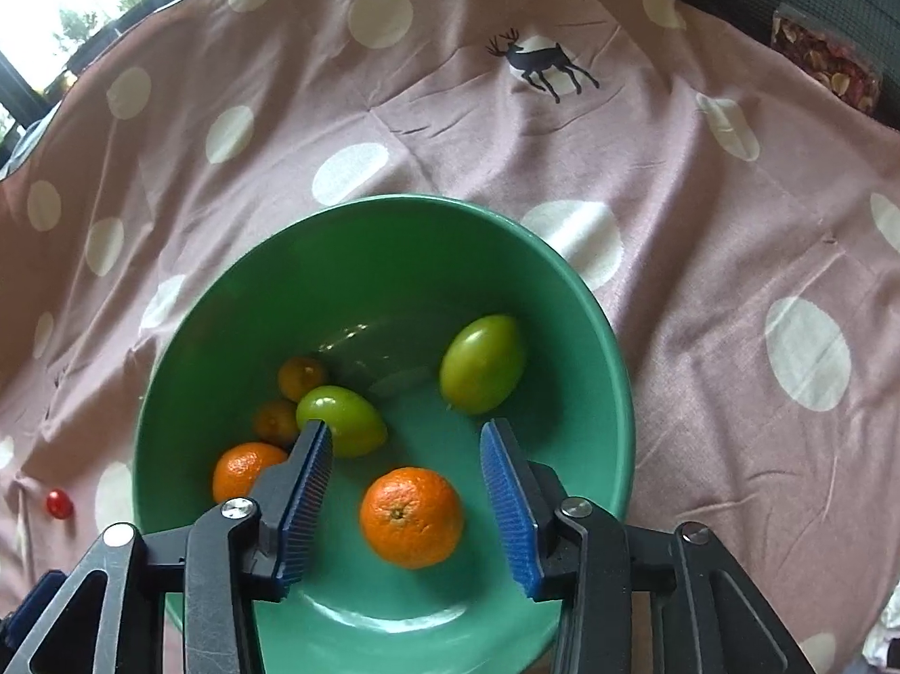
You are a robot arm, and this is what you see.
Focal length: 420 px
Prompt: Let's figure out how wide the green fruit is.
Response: About 4.5 cm.

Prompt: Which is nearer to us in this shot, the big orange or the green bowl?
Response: The green bowl.

